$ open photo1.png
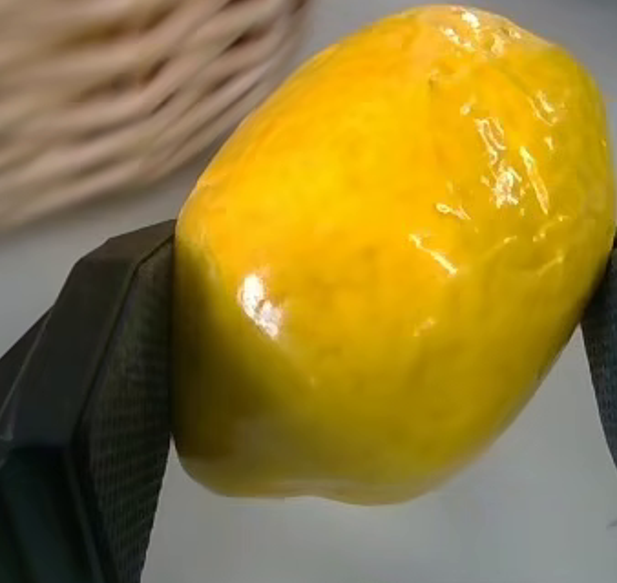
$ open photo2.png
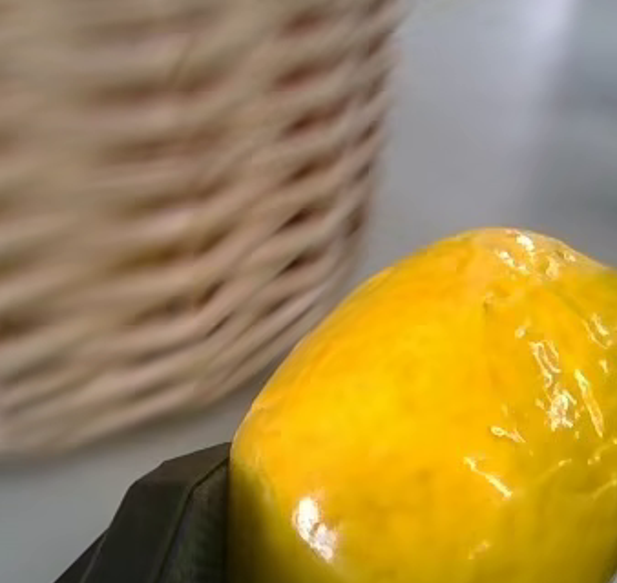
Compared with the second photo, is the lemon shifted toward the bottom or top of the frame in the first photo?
top

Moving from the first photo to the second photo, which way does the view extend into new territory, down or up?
up

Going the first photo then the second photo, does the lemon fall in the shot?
yes

